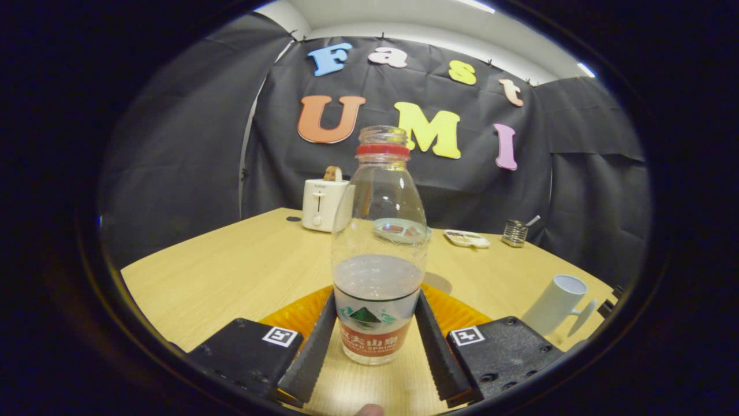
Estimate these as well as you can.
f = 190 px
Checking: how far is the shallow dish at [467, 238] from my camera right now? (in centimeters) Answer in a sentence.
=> It's about 58.4 centimetres away.
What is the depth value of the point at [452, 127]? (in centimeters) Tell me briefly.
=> Maybe 75.9 centimetres.
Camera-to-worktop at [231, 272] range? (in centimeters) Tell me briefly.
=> 24.5 centimetres, roughly.
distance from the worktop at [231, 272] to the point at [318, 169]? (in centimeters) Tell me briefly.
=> Estimated: 63.0 centimetres.
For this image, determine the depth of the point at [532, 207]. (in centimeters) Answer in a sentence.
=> The point at [532, 207] sits about 83.4 centimetres away.
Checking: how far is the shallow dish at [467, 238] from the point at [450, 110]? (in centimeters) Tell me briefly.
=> ~70.0 centimetres
